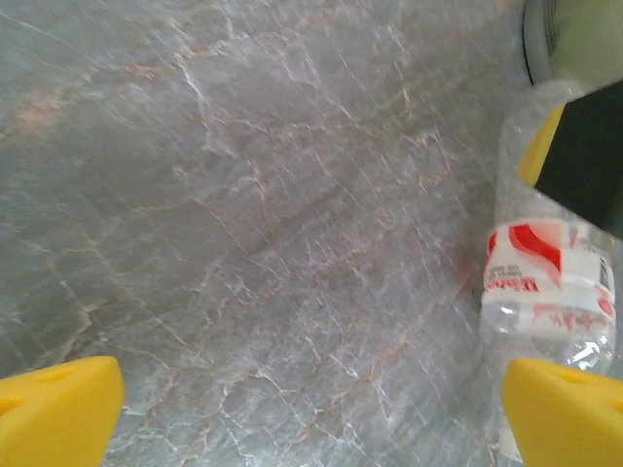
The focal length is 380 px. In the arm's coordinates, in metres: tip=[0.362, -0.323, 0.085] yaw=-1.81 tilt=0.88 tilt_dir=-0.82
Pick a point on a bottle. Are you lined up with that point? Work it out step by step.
Bottle: at (550, 282)
Going straight down, the gripper lands at: (216, 359)
Error right in the picture ≈ 0.147 m
Error up in the picture ≈ 0.033 m
Picture right, in the arm's axes = (cos(yaw), sin(yaw)) = (cos(-1.81), sin(-1.81)) = (-0.237, -0.972)
Picture up, in the arm's axes = (-sin(yaw), cos(yaw)) = (0.972, -0.237)
Move = error right × picture right + error up × picture up = 0.147 × (-0.237, -0.972) + 0.033 × (0.972, -0.237) = (-0.003, -0.151) m
Target = tip + move = (0.362, -0.323) + (-0.003, -0.151) = (0.359, -0.474) m
Distance to move = √((-0.003)² + (-0.151)²) = 0.151 m
Lined up (within 0.02 m)? 0.151 ≥ 0.02, so no
